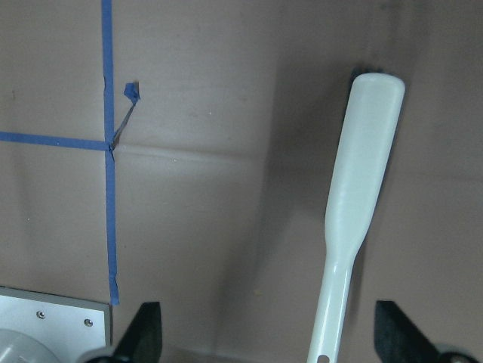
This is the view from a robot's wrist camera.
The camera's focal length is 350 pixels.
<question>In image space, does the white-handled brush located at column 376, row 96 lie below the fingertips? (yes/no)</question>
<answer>No.</answer>
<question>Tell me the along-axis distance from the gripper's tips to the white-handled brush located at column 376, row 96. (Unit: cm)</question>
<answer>Roughly 11.2 centimeters ahead of the tips.</answer>
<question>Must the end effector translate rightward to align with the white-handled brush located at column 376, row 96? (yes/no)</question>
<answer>yes</answer>
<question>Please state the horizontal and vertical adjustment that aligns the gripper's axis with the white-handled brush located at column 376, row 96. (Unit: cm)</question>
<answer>The gripper should go 8.5 centimeters to the right and 10.9 centimeters up.</answer>
